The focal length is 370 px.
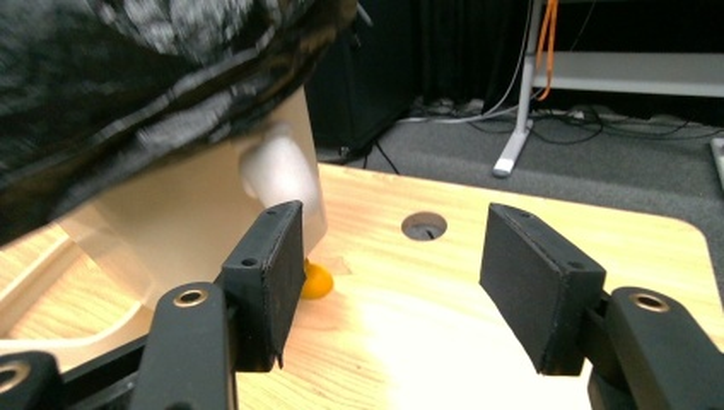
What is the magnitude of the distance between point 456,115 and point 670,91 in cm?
89.8

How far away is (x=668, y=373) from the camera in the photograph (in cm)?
5.0

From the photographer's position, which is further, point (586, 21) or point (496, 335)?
point (586, 21)

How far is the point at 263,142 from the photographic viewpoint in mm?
180

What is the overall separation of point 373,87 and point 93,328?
60.23 inches

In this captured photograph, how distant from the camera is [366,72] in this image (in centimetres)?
162.0

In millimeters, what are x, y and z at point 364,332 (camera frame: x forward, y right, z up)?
(316, 3, -109)

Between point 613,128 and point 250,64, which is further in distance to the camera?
point 613,128

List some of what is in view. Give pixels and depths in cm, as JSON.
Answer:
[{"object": "bin", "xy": [195, 212], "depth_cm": 20.4}]

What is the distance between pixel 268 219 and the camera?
0.302 feet

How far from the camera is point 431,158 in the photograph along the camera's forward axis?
1708 mm

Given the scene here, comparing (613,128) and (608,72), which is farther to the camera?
(613,128)

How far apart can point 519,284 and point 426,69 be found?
2.135 m

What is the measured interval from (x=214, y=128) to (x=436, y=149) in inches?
66.37

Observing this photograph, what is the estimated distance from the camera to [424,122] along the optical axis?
2.012m

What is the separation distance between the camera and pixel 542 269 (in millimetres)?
75

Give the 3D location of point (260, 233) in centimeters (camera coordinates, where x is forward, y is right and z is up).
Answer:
(8.5, -2.3, -0.7)

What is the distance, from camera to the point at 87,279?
425 millimetres
